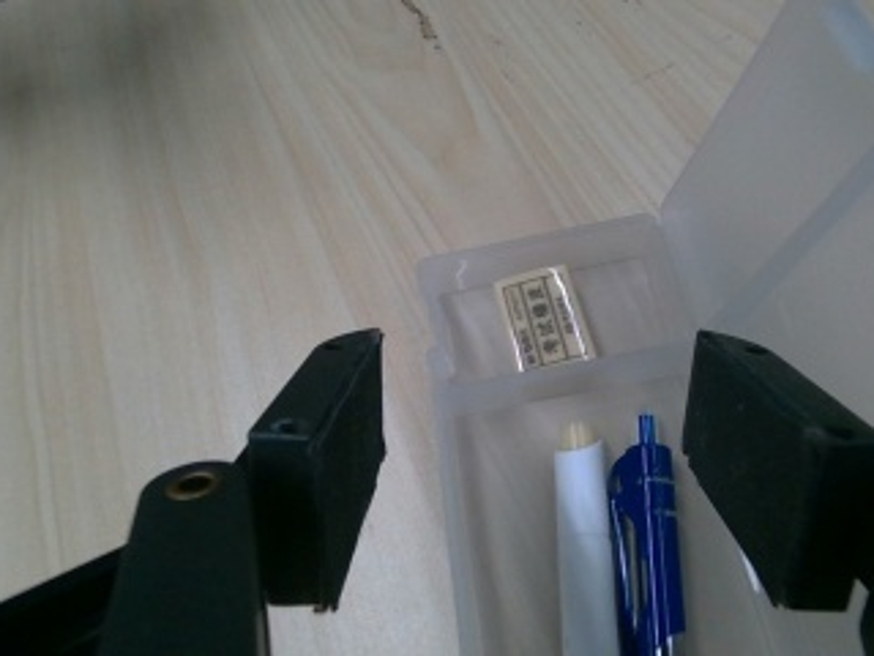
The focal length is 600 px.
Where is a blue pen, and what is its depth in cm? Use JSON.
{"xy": [640, 485], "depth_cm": 14.7}
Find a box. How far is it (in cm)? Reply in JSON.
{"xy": [818, 250], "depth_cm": 11.7}
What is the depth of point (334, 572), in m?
0.077
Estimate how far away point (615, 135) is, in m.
0.213
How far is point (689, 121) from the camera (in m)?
0.212
